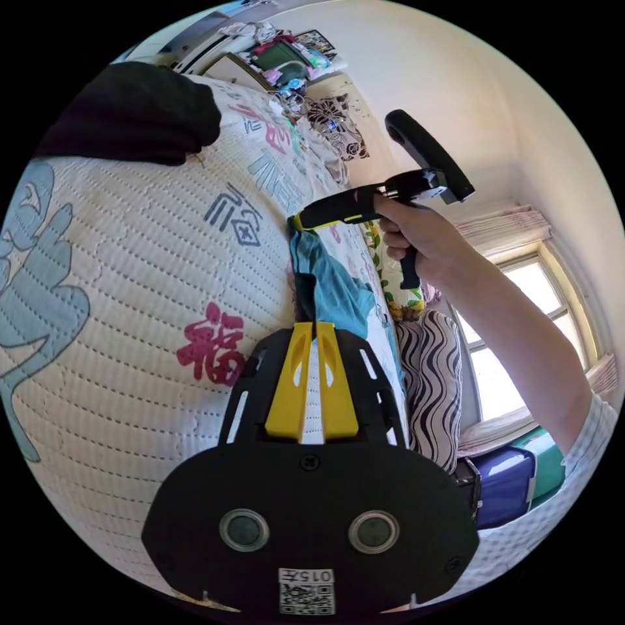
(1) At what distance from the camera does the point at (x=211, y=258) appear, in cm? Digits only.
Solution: 12.0
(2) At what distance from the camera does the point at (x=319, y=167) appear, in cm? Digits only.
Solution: 67.3
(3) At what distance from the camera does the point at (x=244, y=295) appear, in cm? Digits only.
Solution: 14.0
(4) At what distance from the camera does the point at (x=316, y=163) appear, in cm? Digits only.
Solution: 64.4
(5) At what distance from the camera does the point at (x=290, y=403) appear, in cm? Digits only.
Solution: 7.1
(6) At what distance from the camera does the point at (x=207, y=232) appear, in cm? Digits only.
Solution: 11.9
